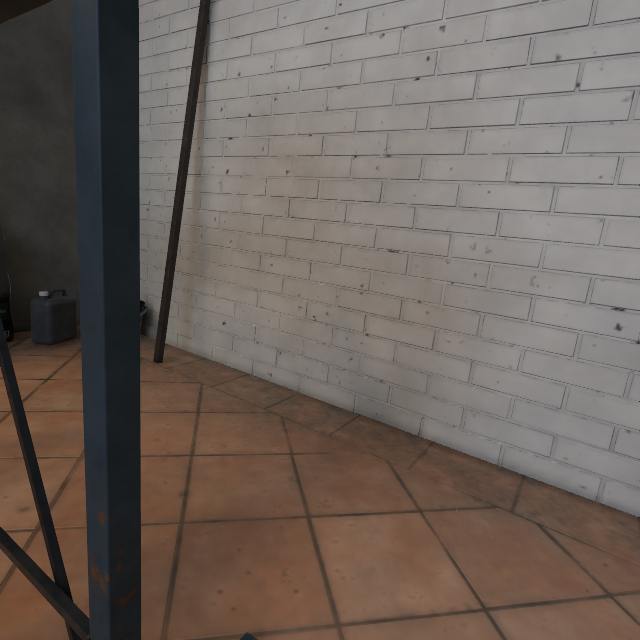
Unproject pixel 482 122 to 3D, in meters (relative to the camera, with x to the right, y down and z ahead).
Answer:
(0.506, -0.614, 1.338)

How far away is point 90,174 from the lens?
0.372m

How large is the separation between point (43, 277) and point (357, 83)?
195.3 cm

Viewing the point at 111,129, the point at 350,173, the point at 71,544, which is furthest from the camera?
the point at 350,173

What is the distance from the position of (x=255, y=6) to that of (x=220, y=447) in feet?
5.778

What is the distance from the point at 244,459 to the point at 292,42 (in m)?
1.578

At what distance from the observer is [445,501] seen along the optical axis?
120.4cm

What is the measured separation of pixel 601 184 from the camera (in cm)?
118.6

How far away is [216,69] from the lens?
1947 millimetres

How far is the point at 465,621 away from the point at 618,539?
0.575m

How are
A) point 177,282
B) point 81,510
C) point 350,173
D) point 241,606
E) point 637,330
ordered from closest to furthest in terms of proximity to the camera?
point 241,606 → point 81,510 → point 637,330 → point 350,173 → point 177,282

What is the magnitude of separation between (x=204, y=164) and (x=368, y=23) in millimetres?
956

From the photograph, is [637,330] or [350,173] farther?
[350,173]

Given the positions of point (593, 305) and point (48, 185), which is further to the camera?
point (48, 185)

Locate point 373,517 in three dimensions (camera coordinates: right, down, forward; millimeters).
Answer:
(137, 507, 1104)

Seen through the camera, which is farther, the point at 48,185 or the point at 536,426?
the point at 48,185

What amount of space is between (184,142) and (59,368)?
1.148 metres

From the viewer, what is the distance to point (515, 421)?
138.2 cm

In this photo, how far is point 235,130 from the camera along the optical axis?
1.925 metres

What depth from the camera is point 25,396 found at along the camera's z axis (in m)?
1.578

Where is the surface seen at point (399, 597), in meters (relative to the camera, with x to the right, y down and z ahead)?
(0.160, 0.560, 0.867)

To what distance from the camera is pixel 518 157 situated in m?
1.291

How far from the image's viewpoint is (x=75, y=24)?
358mm
